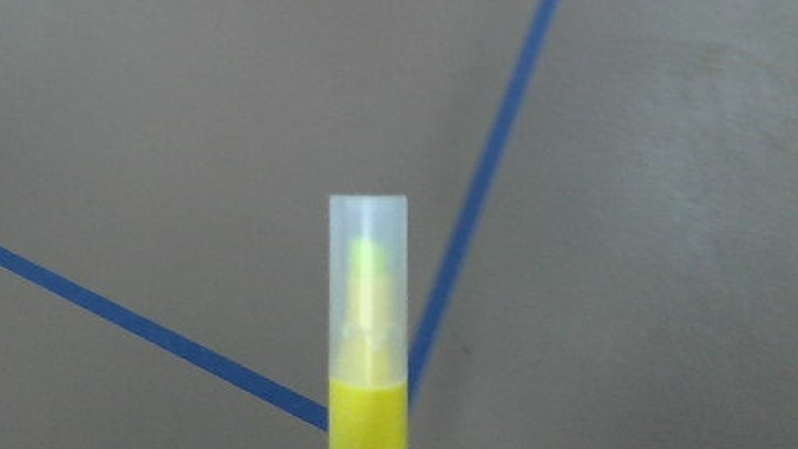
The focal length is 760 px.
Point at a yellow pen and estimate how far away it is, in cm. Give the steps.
Location: (366, 223)
Opposite edges: (330, 352), (407, 352)
Apparent size = 407 - 330 = 77 px
True size ≈ 1.5 cm
Distance = focal length × true size / apparent size = 760 × 1.5 / 77 = 14.8 cm
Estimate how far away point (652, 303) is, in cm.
36.1
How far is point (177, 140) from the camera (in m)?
0.464
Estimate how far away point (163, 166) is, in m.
0.458
